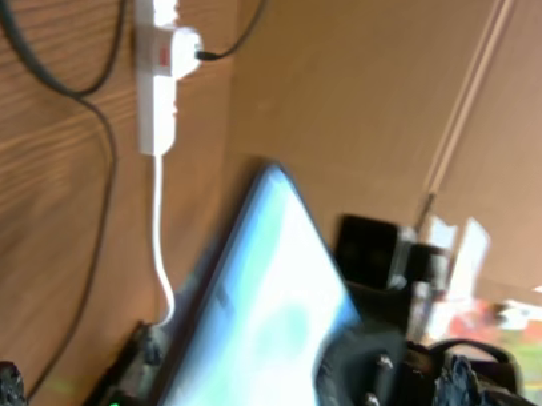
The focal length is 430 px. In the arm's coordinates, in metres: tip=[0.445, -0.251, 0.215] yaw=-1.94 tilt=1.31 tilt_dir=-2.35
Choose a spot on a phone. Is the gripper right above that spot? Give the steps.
Phone: pixel (277, 246)
Where the gripper would land: (196, 374)
Error right in the image ~ 0.038 m
Error up in the image ~ 0.003 m
Image right, in the arm's axes = (cos(yaw), sin(yaw)) = (cos(-1.94), sin(-1.94)) = (-0.361, -0.933)
Image up, in the arm's axes = (-sin(yaw), cos(yaw)) = (0.933, -0.361)
Move = error right * image right + error up * image up = 0.038 * (-0.361, -0.933) + 0.003 * (0.933, -0.361) = (-0.011, -0.037) m
New position = tip + move = (0.445, -0.251) + (-0.011, -0.037) = (0.434, -0.288) m
Length of the move = sqrt((-0.011)**2 + (-0.037)**2) = 0.039 m
Lined up (within 0.02 m)? 0.039 >= 0.02, so no
